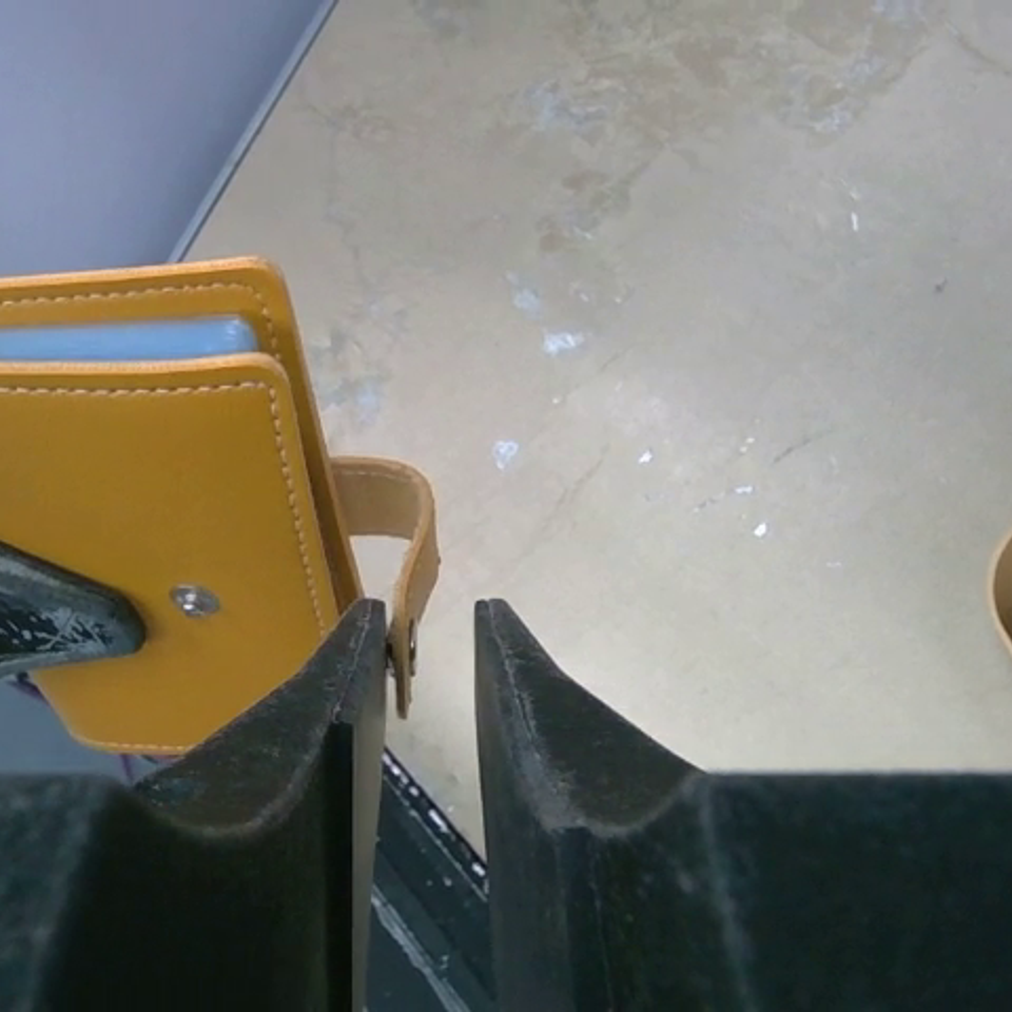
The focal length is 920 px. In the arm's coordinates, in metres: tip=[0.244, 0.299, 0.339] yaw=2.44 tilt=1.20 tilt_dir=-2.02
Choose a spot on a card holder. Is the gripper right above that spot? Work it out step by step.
Card holder: at (144, 469)
Where the gripper would land: (816, 688)
Gap right in the image ~ -0.032 m
Gap up in the image ~ 0.021 m
Image right, in the arm's axes = (cos(yaw), sin(yaw)) = (cos(2.44), sin(2.44)) = (-0.764, 0.645)
Image up, in the arm's axes = (-sin(yaw), cos(yaw)) = (-0.645, -0.764)
Move = gap right * image right + gap up * image up = -0.032 * (-0.764, 0.645) + 0.021 * (-0.645, -0.764) = (0.011, -0.037) m
New position = tip + move = (0.244, 0.299) + (0.011, -0.037) = (0.255, 0.262) m
Length of the move = sqrt(0.011**2 + (-0.037)**2) = 0.039 m
Lined up (within 0.02 m)? 0.039 >= 0.02, so no
